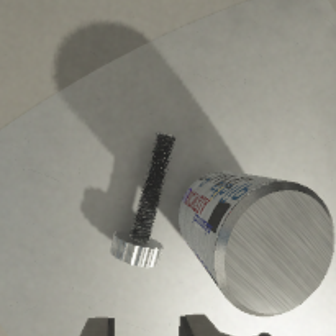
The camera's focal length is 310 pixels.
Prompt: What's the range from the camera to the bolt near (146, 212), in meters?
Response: 0.225 meters from the camera.

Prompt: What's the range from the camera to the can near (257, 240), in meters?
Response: 0.147 meters from the camera.

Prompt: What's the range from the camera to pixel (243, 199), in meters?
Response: 0.149 meters from the camera.

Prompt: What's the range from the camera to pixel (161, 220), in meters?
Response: 0.251 meters from the camera.

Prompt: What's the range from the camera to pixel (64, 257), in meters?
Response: 0.241 meters from the camera.

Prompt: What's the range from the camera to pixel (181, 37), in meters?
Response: 0.249 meters from the camera.

